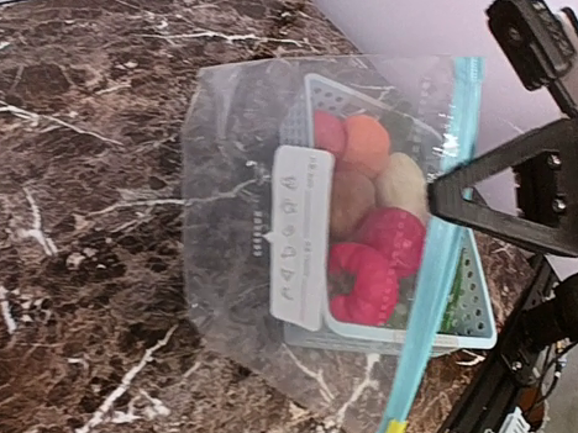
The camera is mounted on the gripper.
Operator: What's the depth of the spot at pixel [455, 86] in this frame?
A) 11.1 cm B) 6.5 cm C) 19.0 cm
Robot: C) 19.0 cm
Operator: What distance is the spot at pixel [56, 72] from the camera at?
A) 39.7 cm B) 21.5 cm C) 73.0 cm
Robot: A) 39.7 cm
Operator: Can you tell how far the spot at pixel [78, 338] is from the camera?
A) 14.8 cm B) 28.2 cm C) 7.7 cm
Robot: B) 28.2 cm
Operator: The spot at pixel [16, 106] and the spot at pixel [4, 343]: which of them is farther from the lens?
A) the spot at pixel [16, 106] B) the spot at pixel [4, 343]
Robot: A) the spot at pixel [16, 106]
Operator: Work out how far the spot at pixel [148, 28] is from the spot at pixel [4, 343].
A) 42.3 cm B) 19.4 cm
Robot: A) 42.3 cm
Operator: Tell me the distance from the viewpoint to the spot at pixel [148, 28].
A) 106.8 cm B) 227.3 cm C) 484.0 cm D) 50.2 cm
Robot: D) 50.2 cm
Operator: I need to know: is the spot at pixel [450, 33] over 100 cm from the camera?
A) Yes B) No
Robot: B) No
